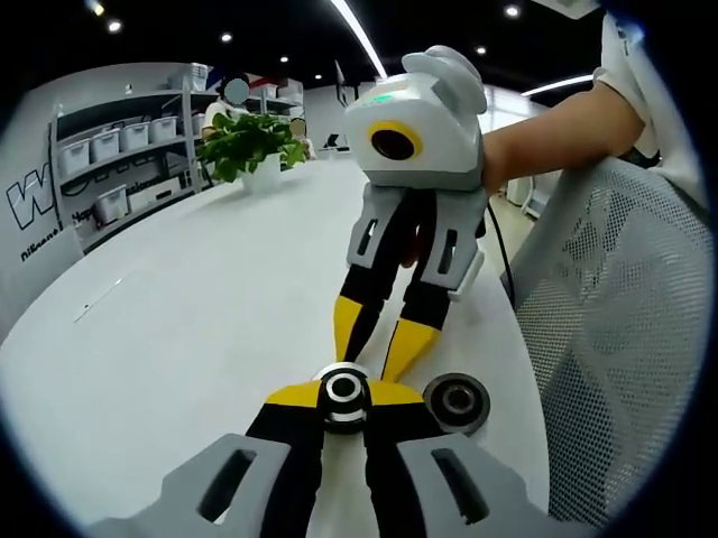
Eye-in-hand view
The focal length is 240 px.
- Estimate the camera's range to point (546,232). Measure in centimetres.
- 19.1 centimetres
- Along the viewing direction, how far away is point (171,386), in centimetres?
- 12.9 centimetres
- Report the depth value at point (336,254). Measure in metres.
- 0.299 metres
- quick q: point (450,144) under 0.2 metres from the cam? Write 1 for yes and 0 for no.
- 1
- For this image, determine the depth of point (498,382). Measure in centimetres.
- 13.0 centimetres
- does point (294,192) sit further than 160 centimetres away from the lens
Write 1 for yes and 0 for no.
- 0
